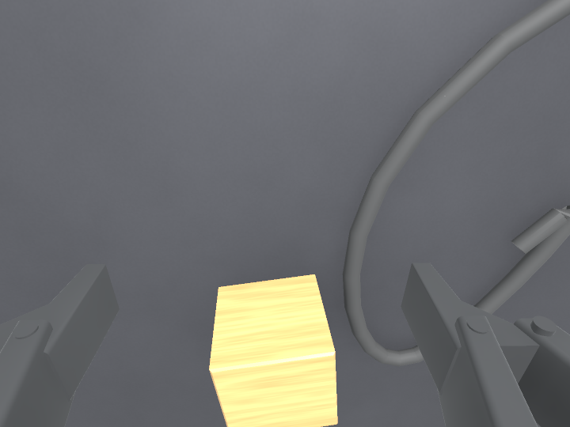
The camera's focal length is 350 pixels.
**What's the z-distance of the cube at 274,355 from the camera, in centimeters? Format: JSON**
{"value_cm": 10.5}

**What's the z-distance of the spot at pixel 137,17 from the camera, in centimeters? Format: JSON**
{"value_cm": 9.0}

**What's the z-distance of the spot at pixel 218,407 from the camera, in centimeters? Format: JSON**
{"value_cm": 17.3}

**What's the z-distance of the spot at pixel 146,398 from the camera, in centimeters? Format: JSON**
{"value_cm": 16.4}

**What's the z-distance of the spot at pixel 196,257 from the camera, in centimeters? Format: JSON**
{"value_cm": 12.8}

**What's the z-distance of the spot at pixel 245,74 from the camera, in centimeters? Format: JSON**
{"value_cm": 9.9}

